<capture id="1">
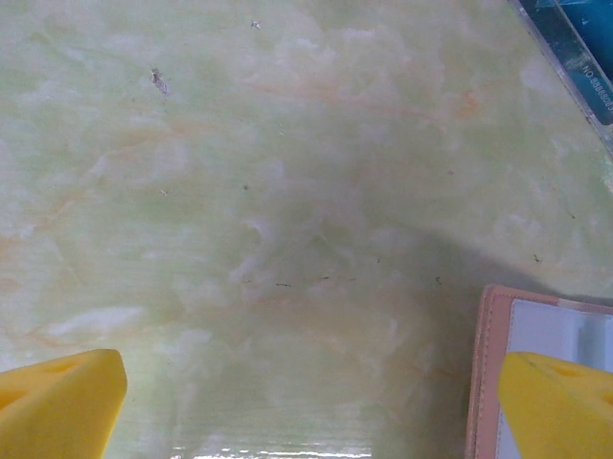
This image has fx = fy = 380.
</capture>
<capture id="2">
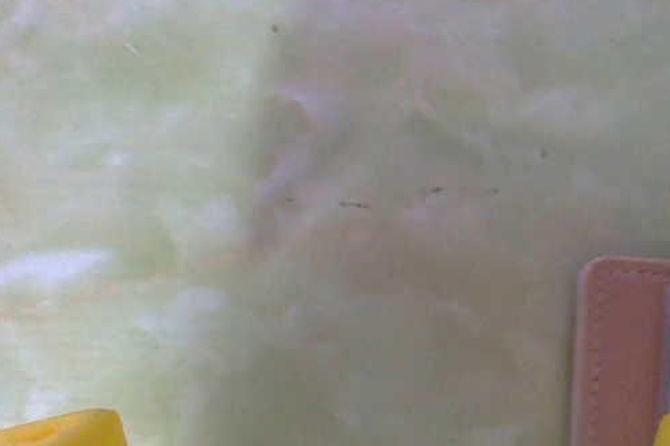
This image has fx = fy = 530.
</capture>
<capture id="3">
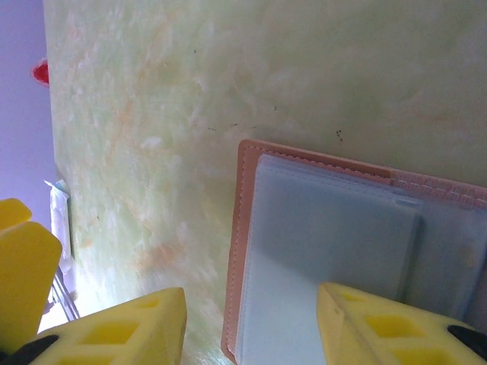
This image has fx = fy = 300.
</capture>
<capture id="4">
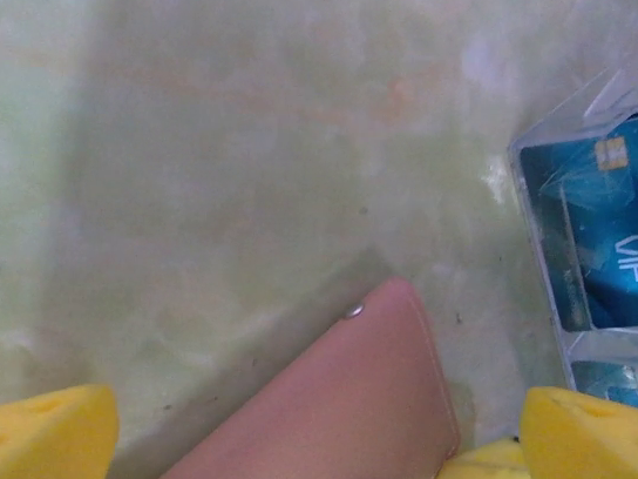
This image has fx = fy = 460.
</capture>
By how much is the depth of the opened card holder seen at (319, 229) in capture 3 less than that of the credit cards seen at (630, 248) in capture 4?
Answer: 7.1 cm
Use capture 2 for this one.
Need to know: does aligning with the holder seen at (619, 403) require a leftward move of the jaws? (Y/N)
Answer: N
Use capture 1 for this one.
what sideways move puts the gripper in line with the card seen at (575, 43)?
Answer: 12.2 cm right
